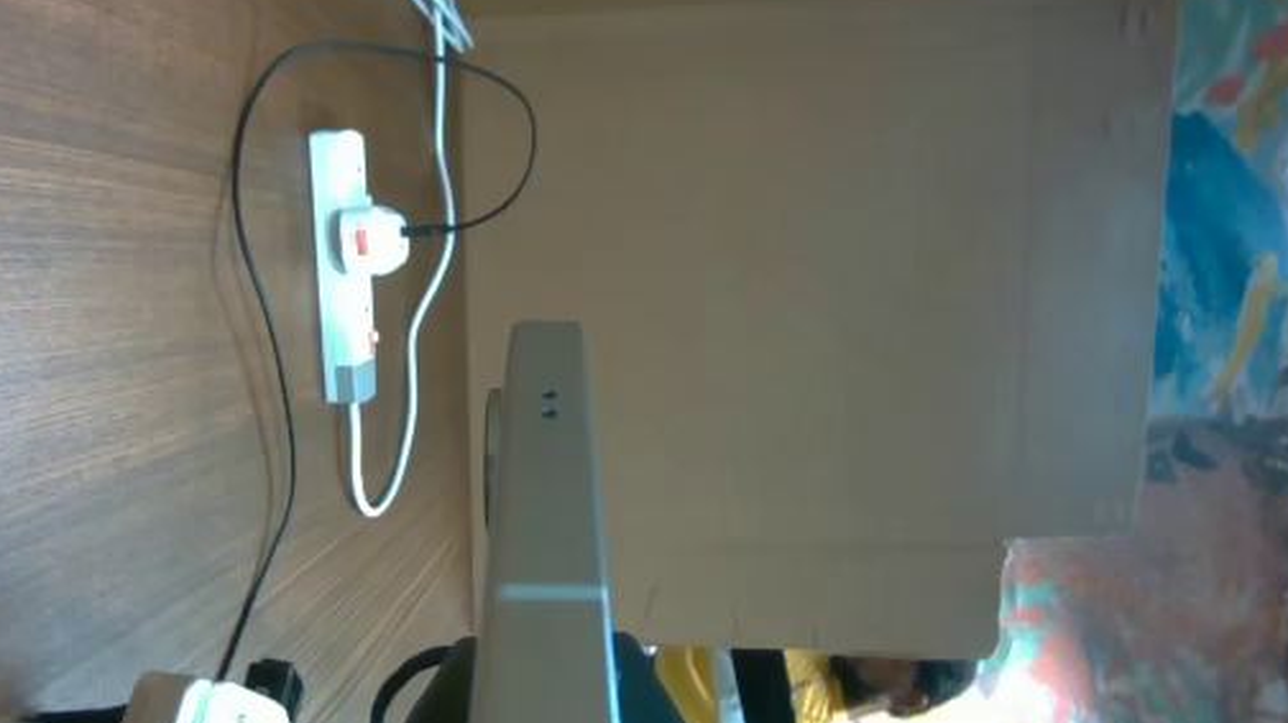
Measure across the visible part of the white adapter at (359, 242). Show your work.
Physical size ~ 20.4 cm
Opposite edges: (352, 131), (371, 396)
Apparent size = sqrt((371 - 352)**2 + (396 - 131)**2) = 266 px
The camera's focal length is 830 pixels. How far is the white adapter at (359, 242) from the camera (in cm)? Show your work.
Distance = focal length * physical size / apparent size = 830 * 20.4 / 266 = 63.7 cm
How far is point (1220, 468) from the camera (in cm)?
225.7
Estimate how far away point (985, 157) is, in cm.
91.0
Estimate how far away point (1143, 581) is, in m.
2.339
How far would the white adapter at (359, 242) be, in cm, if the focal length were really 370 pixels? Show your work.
Distance = focal length * physical size / apparent size = 370 * 20.4 / 266 = 28.4 cm
